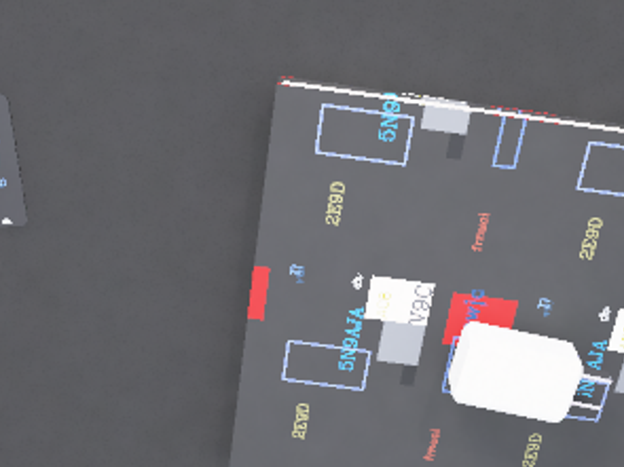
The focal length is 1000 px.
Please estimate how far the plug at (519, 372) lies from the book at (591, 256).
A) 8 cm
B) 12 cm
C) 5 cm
C
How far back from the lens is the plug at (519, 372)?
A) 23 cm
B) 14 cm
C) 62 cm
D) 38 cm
D
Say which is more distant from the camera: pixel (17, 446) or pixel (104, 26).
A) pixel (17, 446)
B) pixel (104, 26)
A
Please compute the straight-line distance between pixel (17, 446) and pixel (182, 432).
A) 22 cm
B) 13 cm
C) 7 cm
C
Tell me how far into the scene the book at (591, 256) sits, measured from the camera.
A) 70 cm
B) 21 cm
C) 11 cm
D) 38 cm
D
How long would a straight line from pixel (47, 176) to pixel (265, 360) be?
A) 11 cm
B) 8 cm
A
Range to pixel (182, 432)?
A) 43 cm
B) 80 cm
A
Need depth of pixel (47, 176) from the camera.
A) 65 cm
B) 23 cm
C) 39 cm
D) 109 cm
C
